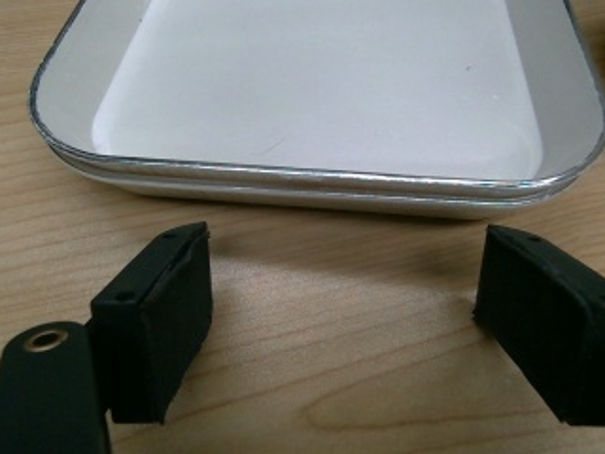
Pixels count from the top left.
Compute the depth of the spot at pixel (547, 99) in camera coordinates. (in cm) 12.4 centimeters
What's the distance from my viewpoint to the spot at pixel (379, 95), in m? 0.134 meters
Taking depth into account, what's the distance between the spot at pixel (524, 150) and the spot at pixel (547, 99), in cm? 1.8 centimeters
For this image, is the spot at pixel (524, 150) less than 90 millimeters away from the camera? Nope
